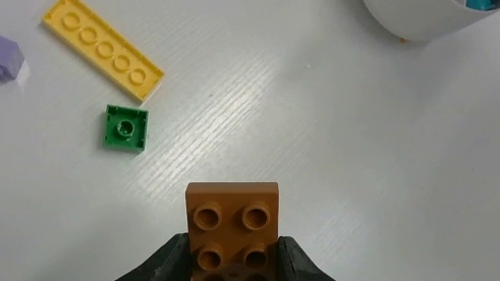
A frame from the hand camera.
Which side of the brown lego seen at [233, 262], left or right, should a spoon go if it must sit between the brown lego seen at [233, 262] and the small green lego seen at [125, 128] in the picture?
A) right
B) left
Answer: B
If this photo were printed across a two-page spread, which page would the long yellow plate seen at [103, 42] be on, right or left?
A) left
B) right
Answer: A
Two claims: the brown lego seen at [233, 262] is to the left of the small green lego seen at [125, 128], or the brown lego seen at [233, 262] is to the right of the small green lego seen at [125, 128], from the camera's view. Which direction appears in the true claim: left or right?
A) left
B) right
Answer: B
If the photo were a map with north at the top, would the small green lego seen at [125, 128] be north of the brown lego seen at [233, 262]?
A) yes
B) no
Answer: A
A shout from the camera bounces off each object. Which of the small green lego seen at [125, 128] or the brown lego seen at [233, 262] sends its echo back quicker?
A) the small green lego
B) the brown lego
Answer: B
